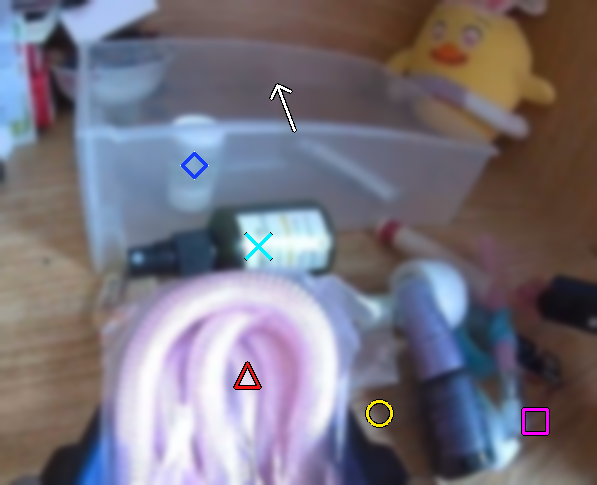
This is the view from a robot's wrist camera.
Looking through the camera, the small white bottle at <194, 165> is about 17 centimeters away.
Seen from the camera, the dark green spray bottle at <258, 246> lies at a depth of 17 centimeters.
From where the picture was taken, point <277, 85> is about 32 centimeters away.
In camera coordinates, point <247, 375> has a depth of 11 centimeters.
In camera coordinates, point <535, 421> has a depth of 18 centimeters.
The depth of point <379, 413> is 16 centimeters.
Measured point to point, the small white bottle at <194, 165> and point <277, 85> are 19 centimeters apart.
